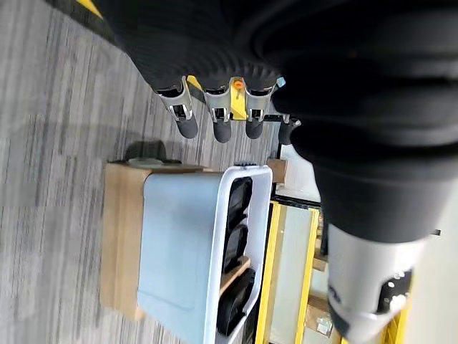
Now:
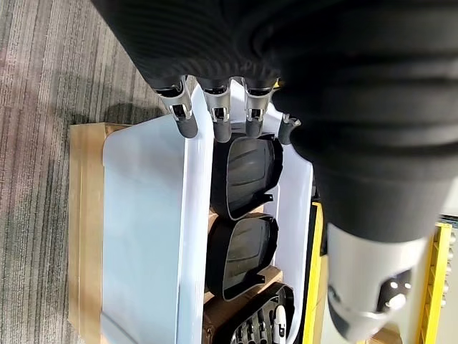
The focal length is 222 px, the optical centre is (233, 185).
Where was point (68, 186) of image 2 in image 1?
[103, 205]
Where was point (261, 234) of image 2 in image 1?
[238, 236]
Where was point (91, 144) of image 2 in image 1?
[132, 181]
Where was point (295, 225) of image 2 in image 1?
[259, 226]
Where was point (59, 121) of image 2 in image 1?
[99, 161]
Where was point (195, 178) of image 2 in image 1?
[221, 216]
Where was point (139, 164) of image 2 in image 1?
[177, 201]
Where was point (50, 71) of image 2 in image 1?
[94, 126]
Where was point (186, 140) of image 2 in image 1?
[218, 199]
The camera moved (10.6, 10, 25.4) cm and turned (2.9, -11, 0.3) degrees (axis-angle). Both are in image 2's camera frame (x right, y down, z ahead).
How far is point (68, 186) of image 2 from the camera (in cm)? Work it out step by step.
In image 1: (103, 205)
Lens distortion: small
With the camera's turn undone = (103, 205) rotated by (-2.9, 11, -0.3) degrees = (155, 215)
Disparity in x = 155 - 68 = 87 px
Pixels from centre = 155 - 233 = -78 px
Depth = (focal length * move right - pixels from centre * move ahead) / disparity = (222 * 10.6 - (-78) * 25.4) / 87 = (2353.2 - (-1981.2)) / 87 = 4334.4 / 87 = 49.8 cm
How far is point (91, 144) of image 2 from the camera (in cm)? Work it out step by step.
In image 1: (132, 181)
Lens distortion: small
With the camera's turn undone = (132, 181) rotated by (-2.9, 11, -0.3) degrees = (180, 193)
Disparity in x = 180 - 91 = 89 px
Pixels from centre = 180 - 233 = -53 px
Depth = (focal length * move right - pixels from centre * move ahead) / disparity = (222 * 10.6 - (-53) * 25.4) / 89 = (2353.2 - (-1346.2)) / 89 = 3699.4 / 89 = 41.6 cm
